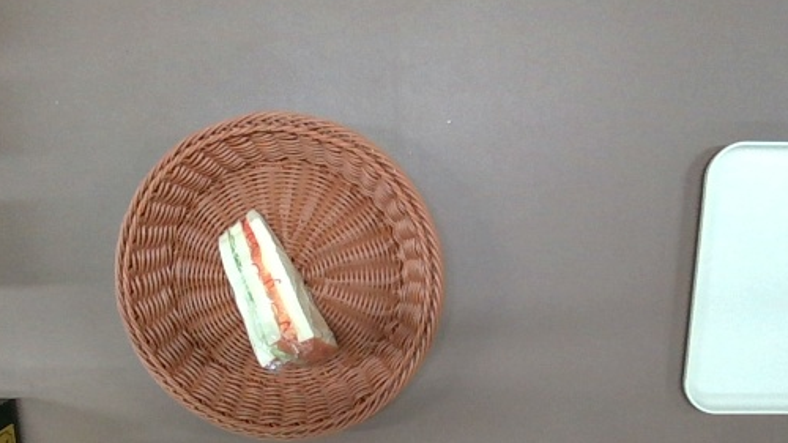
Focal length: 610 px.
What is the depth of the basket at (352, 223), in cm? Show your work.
Actual size ≈ 29.1 cm
Opposite edges: (279, 112), (279, 439)
Size in pixels = 439 - 112 = 327 px
Distance = focal length · actual size / size in pixels = 610 · 29.1 / 327 = 54.3 cm
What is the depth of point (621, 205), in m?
0.585
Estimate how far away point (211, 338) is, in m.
0.594
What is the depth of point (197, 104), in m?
0.569
